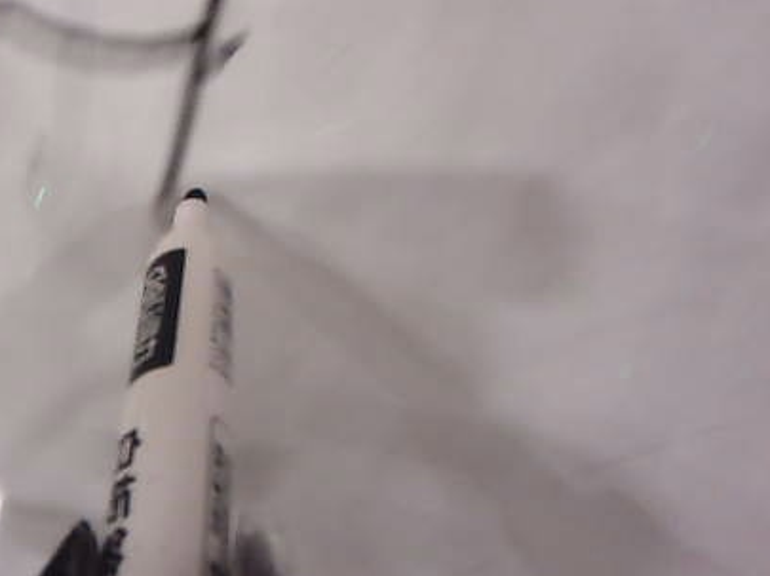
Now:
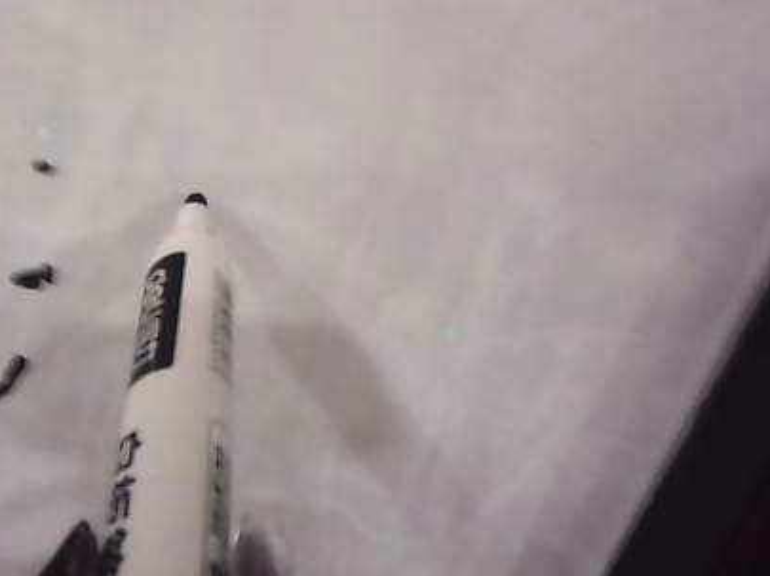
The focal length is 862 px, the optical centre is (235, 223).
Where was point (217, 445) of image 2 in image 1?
moved
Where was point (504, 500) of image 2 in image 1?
out of view
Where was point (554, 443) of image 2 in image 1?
out of view
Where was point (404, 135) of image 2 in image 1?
out of view
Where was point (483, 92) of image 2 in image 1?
out of view
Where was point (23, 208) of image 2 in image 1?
out of view
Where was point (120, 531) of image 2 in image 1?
on the gripper
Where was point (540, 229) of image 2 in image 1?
out of view
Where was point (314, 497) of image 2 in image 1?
out of view
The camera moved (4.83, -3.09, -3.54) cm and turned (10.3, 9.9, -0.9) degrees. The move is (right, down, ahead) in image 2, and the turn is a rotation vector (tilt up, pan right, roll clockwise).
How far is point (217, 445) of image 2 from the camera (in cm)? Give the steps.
Match in image 1: it moved, so can't triangulate
Depth by eye ~ 11.0 cm
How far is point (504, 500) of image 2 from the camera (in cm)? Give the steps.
Match in image 1: out of view, so can't triangulate
Depth by eye ~ 18.3 cm
